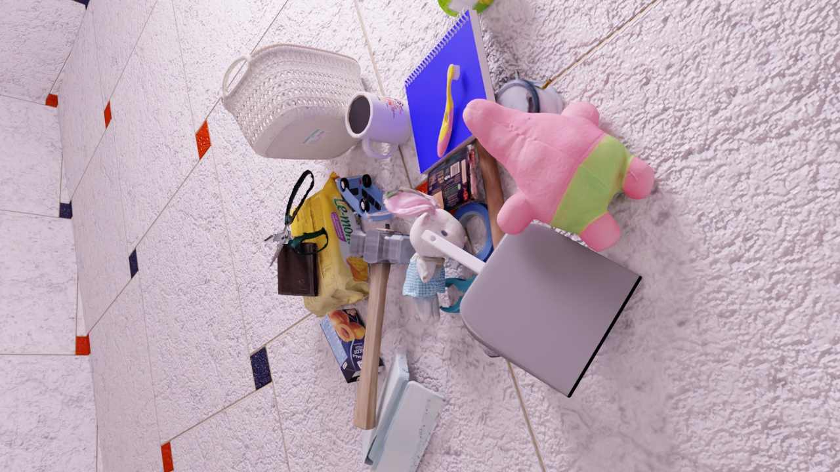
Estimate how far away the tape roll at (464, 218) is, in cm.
88.0
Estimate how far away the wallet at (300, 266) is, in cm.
110.5
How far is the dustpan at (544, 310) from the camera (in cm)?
73.0
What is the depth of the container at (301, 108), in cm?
104.2
